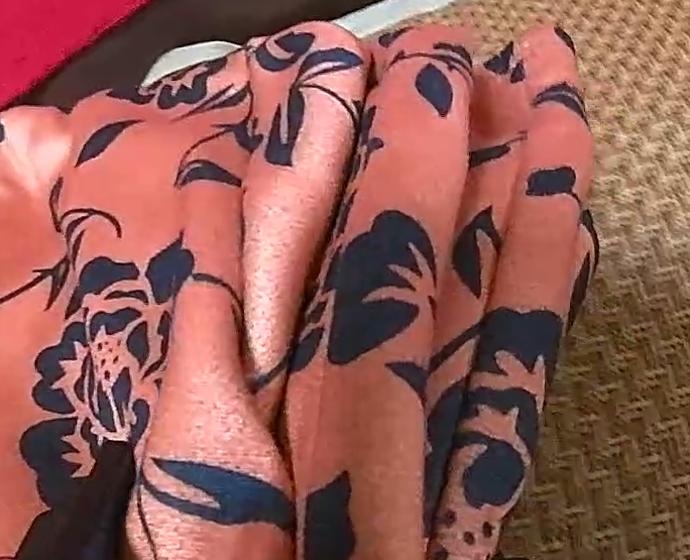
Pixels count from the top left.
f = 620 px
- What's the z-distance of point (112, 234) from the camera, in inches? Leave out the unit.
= 5.3
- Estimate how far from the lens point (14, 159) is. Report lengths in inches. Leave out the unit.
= 6.6
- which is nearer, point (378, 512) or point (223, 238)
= point (378, 512)
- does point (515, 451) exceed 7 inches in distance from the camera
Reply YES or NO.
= NO
